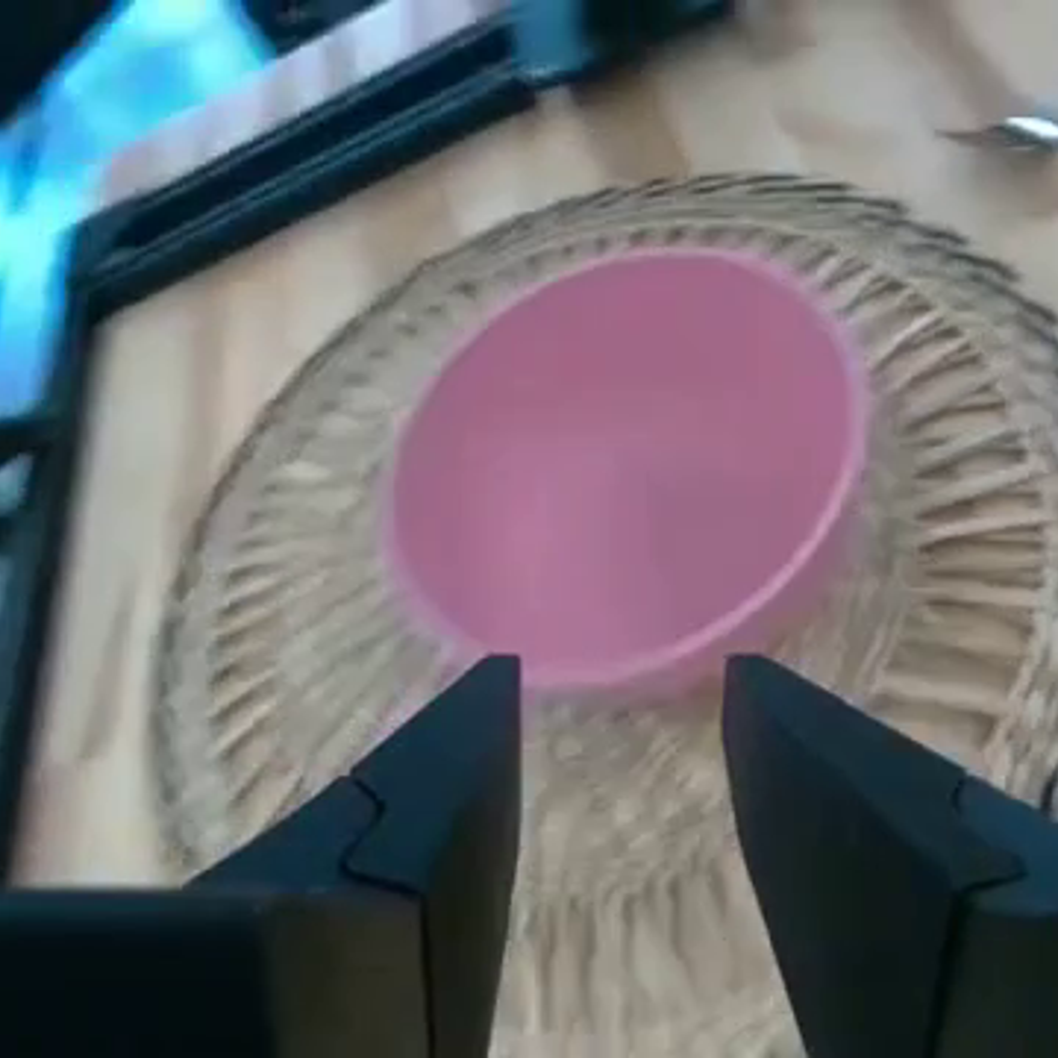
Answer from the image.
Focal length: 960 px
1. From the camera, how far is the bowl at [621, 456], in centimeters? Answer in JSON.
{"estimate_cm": 35.1}
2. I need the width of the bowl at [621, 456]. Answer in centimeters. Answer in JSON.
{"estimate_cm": 14.7}
